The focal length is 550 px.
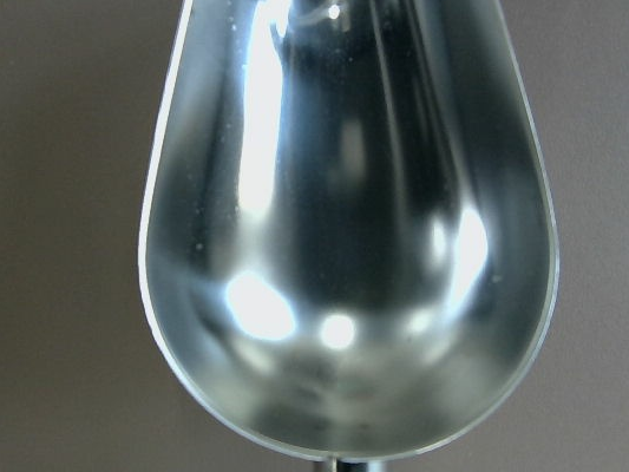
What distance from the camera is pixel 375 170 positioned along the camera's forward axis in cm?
14.9

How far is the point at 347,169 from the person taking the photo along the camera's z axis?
0.488 ft

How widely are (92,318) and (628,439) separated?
8.06 inches

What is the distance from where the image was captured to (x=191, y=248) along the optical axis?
5.31 inches

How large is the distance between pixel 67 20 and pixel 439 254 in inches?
6.16

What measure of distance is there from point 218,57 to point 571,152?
5.12 inches

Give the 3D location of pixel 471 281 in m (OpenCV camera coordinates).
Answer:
(0.042, 0.012, 0.147)

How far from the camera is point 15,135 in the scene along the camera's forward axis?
199mm

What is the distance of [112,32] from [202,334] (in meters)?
0.13

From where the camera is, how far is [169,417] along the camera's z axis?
204 millimetres

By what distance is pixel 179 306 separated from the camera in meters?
0.13

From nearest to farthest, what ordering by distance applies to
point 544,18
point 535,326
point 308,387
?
point 308,387 → point 535,326 → point 544,18

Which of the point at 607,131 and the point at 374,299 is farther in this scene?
the point at 607,131

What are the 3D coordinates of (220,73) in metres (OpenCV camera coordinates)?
(-0.025, -0.043, 0.146)

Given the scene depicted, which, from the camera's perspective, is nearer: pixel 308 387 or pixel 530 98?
pixel 308 387

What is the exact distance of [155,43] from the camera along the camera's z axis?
0.20 metres

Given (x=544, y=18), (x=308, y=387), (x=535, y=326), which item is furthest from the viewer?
(x=544, y=18)

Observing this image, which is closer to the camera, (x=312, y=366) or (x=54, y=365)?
(x=312, y=366)

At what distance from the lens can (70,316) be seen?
203mm

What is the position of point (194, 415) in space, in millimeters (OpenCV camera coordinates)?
(-45, 68, 204)

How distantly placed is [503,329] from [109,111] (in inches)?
6.02

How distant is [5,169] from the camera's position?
200 mm

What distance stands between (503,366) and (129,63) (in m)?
0.16
